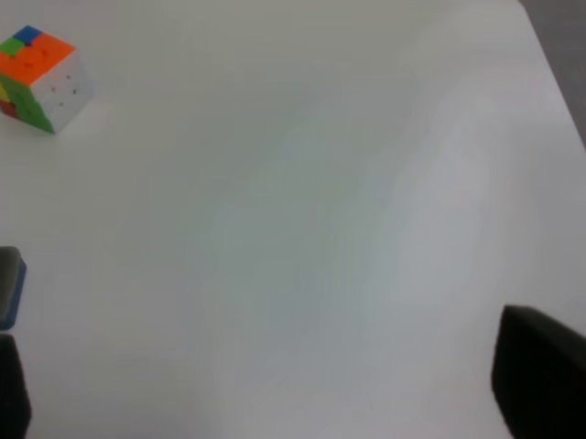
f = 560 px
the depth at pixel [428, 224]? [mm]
436

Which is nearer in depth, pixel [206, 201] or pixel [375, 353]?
pixel [375, 353]

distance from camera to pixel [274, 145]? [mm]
473

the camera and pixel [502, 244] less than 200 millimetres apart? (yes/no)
No.

